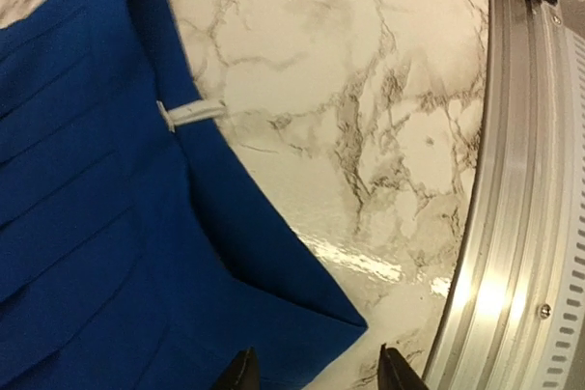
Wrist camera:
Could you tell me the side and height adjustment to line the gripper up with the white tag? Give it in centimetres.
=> 8.0 centimetres left, 5.6 centimetres up
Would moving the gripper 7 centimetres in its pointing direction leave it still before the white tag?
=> yes
